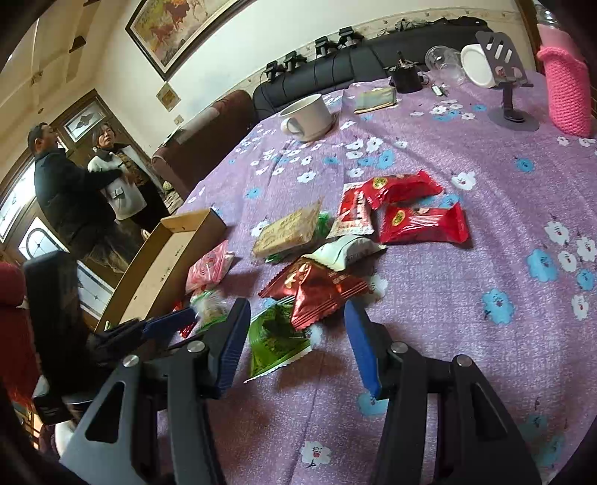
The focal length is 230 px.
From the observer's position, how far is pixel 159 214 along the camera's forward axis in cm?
146.1

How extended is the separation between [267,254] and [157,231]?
1.034ft

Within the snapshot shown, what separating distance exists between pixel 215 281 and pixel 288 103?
149.6 cm

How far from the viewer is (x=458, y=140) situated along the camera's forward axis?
0.186 metres

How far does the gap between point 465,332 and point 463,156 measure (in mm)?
171

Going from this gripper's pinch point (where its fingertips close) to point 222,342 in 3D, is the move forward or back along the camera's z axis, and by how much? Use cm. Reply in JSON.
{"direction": "back", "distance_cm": 5.1}

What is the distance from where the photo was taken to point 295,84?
1207 mm

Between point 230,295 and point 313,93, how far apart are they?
1.423m

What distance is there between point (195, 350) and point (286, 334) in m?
0.063

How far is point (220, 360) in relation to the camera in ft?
0.225

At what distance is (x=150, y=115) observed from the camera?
2069 millimetres

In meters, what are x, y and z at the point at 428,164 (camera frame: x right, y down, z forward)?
(0.129, -0.080, 0.187)

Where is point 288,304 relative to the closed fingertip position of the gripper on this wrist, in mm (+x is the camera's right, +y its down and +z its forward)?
(-6, 0, 17)

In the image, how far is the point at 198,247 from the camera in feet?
0.884

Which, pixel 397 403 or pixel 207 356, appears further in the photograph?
pixel 207 356

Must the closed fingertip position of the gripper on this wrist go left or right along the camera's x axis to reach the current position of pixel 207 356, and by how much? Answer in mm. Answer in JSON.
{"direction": "left", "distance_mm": 33}

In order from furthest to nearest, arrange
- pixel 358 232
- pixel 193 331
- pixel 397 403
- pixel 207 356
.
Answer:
pixel 193 331, pixel 358 232, pixel 207 356, pixel 397 403

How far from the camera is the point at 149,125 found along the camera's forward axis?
220.9 centimetres

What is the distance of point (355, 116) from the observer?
337mm

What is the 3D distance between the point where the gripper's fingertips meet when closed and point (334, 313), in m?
0.034

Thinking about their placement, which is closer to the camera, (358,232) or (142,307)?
(358,232)

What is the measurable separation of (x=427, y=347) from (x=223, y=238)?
0.857 feet

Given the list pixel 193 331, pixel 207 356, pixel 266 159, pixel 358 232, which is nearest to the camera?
pixel 207 356

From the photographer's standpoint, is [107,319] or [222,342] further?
[107,319]

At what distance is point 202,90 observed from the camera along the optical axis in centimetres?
165.8

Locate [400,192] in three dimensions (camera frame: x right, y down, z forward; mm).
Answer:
(84, -44, 168)

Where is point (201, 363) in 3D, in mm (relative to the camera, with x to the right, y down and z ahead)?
(-33, 41, 68)
